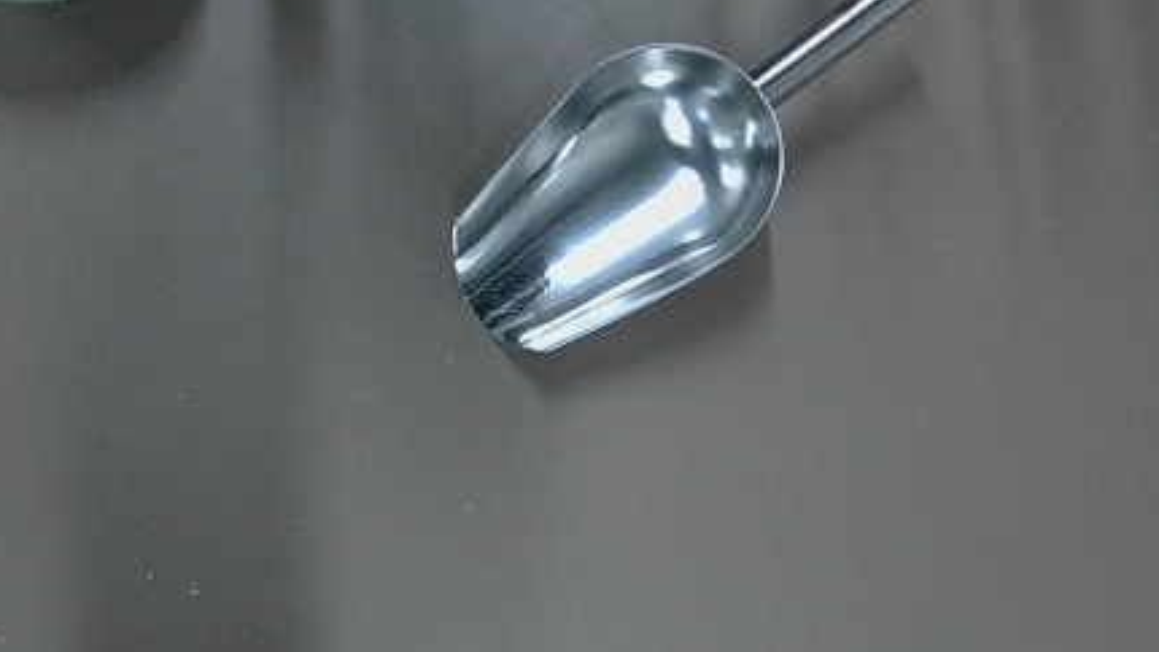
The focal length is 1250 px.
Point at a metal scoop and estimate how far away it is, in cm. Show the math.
Pixel: (642, 181)
Edges: (625, 52), (774, 201)
Apparent span = sqrt((774 - 625)**2 + (201 - 52)**2) = 211 px
Physical span ~ 8.7 cm
Distance from the camera = focal length * physical span / apparent span = 1250 * 8.7 / 211 = 51.5 cm
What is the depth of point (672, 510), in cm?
52.4
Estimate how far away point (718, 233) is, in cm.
51.5
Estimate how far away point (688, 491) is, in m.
0.525
